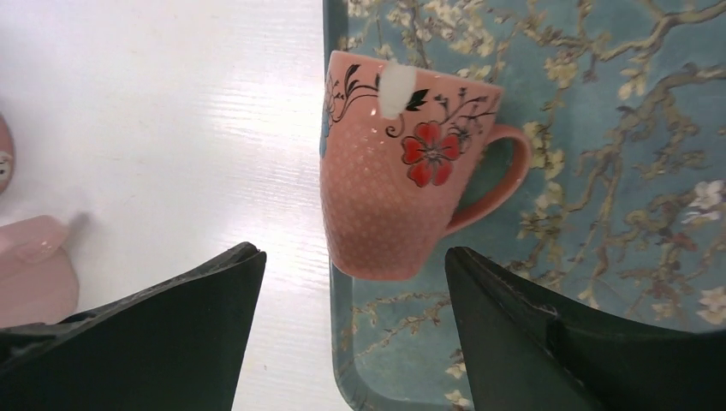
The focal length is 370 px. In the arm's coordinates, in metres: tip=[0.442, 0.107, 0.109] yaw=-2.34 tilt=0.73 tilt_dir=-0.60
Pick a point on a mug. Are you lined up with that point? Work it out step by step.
Mug: at (399, 157)
Spot straight below the gripper: (361, 236)
Error right in the picture ≈ 0.018 m
Error up in the picture ≈ 0.036 m
Picture right, in the arm's axes = (cos(yaw), sin(yaw)) = (cos(-2.34), sin(-2.34)) = (-0.696, -0.718)
Picture up, in the arm's axes = (-sin(yaw), cos(yaw)) = (0.718, -0.696)
Move = error right · picture right + error up · picture up = 0.018 · (-0.696, -0.718) + 0.036 · (0.718, -0.696) = (0.013, -0.038) m
Target = tip + move = (0.442, 0.107) + (0.013, -0.038) = (0.455, 0.069) m
Length of the move = √(0.013² + (-0.038)²) = 0.040 m
Lined up (within 0.02 m)? 0.040 ≥ 0.02, so no
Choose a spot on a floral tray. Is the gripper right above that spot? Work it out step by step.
Floral tray: at (609, 68)
Spot straight below the gripper: (361, 236)
Error right in the picture ≈ 0.128 m
Error up in the picture ≈ 0.085 m
Picture right, in the arm's axes = (cos(yaw), sin(yaw)) = (cos(-2.34), sin(-2.34)) = (-0.696, -0.718)
Picture up, in the arm's axes = (-sin(yaw), cos(yaw)) = (0.718, -0.696)
Move = error right · picture right + error up · picture up = 0.128 · (-0.696, -0.718) + 0.085 · (0.718, -0.696) = (-0.028, -0.151) m
Target = tip + move = (0.442, 0.107) + (-0.028, -0.151) = (0.414, -0.044) m
Length of the move = √((-0.028)² + (-0.151)²) = 0.154 m
Lined up (within 0.02 m)? 0.154 ≥ 0.02, so no
